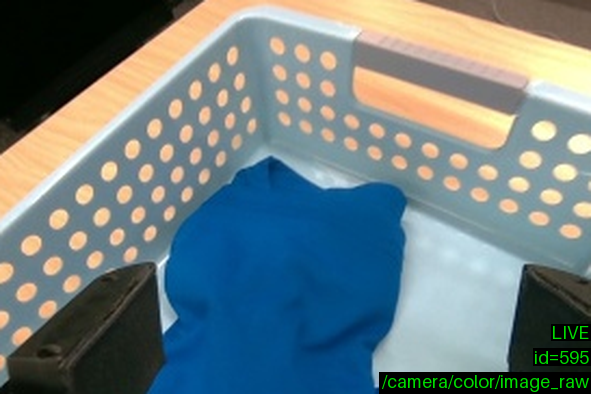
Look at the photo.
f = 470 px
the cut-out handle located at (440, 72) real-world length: 78 mm
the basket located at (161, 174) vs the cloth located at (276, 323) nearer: the cloth
